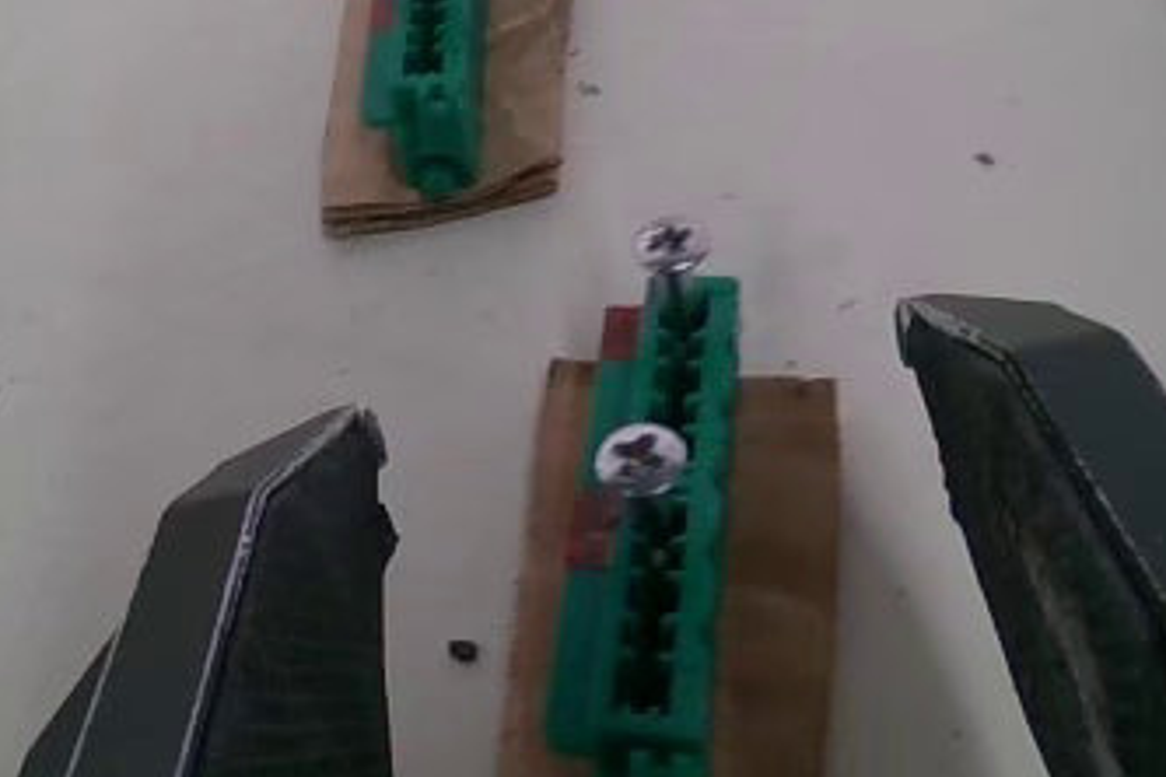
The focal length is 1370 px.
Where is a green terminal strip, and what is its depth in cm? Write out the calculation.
Position in the image: (639, 621)
Edge pixels: (568, 558), (719, 569)
Span in pixels = sqrt((719 - 568)^2 + (569 - 558)^2) = 151 px
Actual span: about 1.1 cm
Depth = focal length * actual span / span in pixels = 1370 * 1.1 / 151 = 10.0 cm
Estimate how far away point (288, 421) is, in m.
0.123
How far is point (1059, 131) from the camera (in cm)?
14.0
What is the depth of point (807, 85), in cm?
14.6
